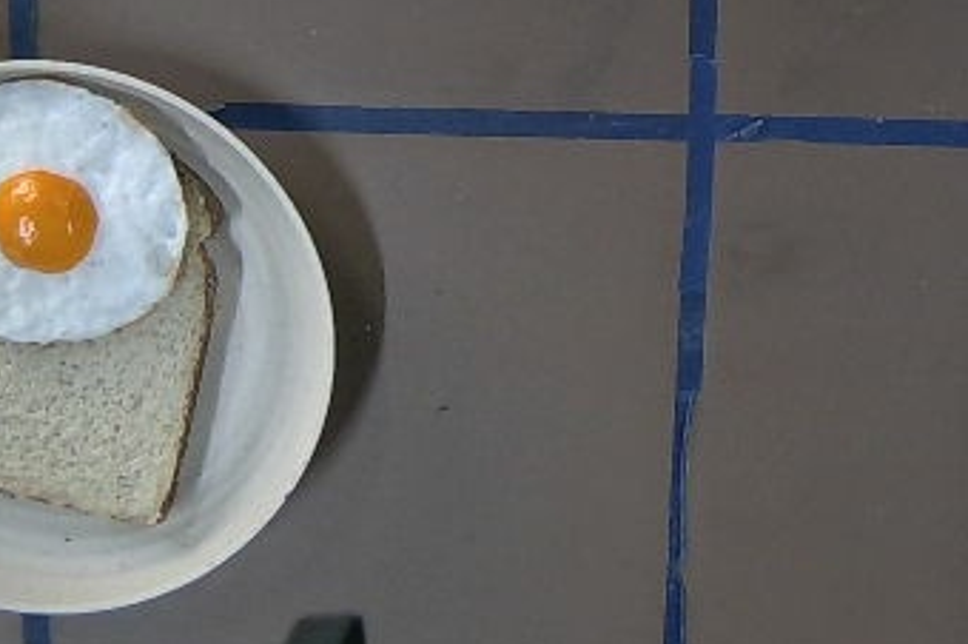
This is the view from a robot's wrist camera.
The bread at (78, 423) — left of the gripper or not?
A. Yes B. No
A. Yes
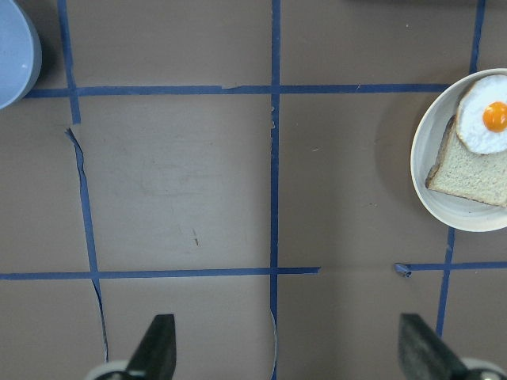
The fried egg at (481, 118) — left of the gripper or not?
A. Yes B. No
B. No
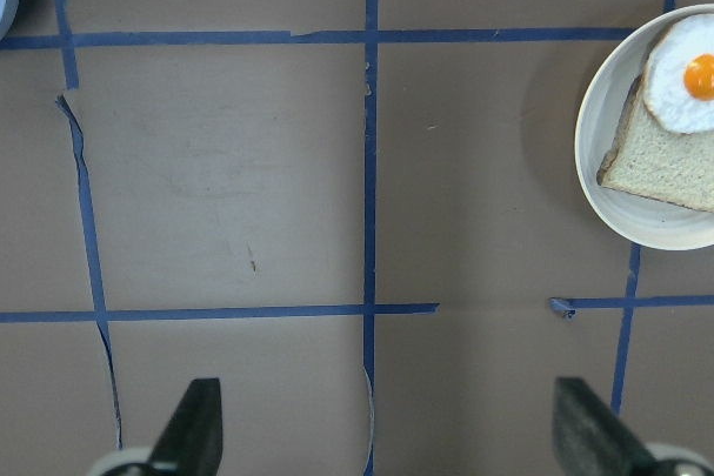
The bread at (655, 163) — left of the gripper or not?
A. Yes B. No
B. No
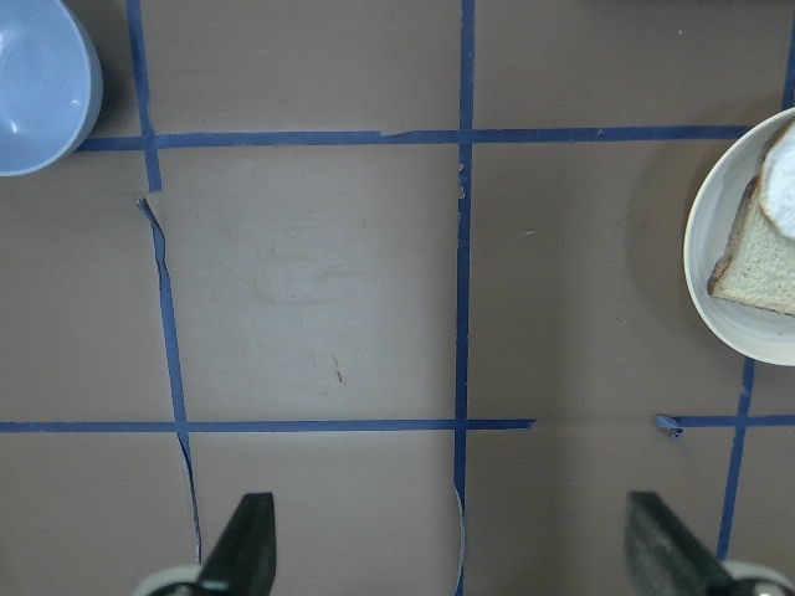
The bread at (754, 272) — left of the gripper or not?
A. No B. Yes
A. No
